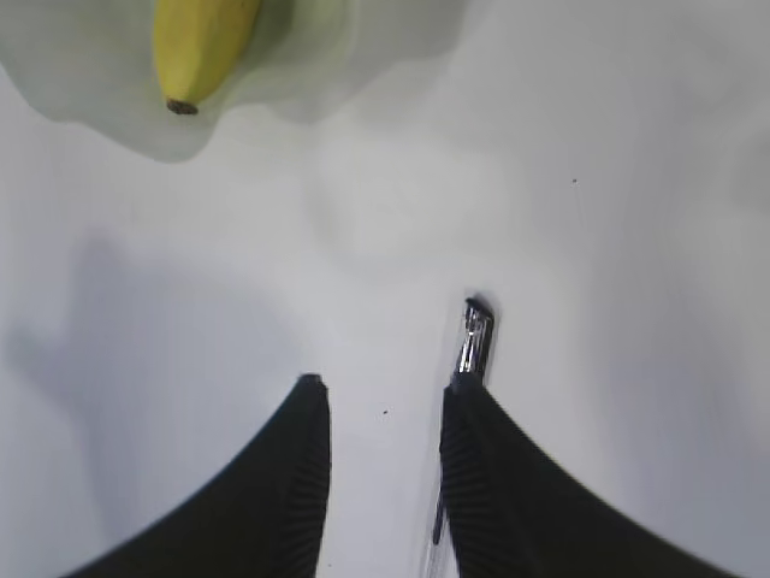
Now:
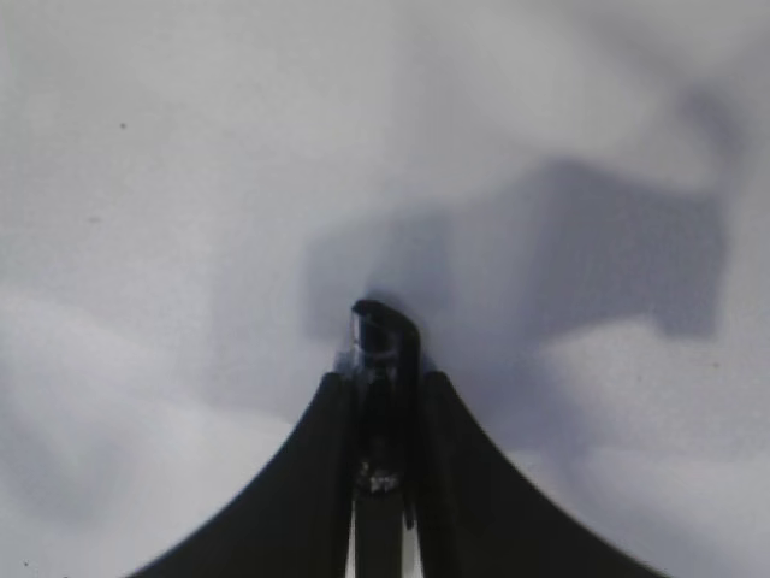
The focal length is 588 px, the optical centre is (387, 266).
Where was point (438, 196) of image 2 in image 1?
[511, 257]
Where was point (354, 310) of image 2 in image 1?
[466, 301]
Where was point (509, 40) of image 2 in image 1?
[548, 194]
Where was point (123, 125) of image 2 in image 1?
[381, 211]
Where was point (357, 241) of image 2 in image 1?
[472, 272]
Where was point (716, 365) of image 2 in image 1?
[639, 356]
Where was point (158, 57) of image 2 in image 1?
[401, 185]
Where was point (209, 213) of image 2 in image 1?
[409, 252]
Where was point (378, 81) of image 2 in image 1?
[490, 204]
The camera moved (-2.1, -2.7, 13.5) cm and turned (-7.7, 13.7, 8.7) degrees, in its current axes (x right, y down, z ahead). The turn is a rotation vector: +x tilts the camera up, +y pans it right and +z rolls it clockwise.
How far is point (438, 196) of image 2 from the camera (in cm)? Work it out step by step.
Same point in image 1: (511, 257)
Lens distortion: small
Without the rotation = (511, 257) rotated by (7.7, -13.7, -8.7) degrees = (361, 170)
Disparity in x = 361 - 438 = -77 px
Pixels from centre = 361 - 387 = -26 px
Depth = (focal length * move right - pixels from centre * move ahead) / disparity = (588 * (-2.1) - (-26) * 13.5) / (-77) = (-1234.8 - (-351)) / (-77) = -883.8 / (-77) = 11.5 cm
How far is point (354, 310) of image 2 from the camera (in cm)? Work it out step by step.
Same point in image 1: (466, 301)
Lens distortion: small
Without the rotation = (466, 301) rotated by (7.7, -13.7, -8.7) degrees = (323, 220)
Disparity in y = 220 - 310 = -90 px
Pixels from centre = 220 - 266 = -46 px
Depth = (focal length * move down - pixels from centre * move ahead) / disparity = (588 * (-2.7) - (-46) * 13.5) / (-90) = (-1587.6 - (-621)) / (-90) = -966.6 / (-90) = 10.7 cm
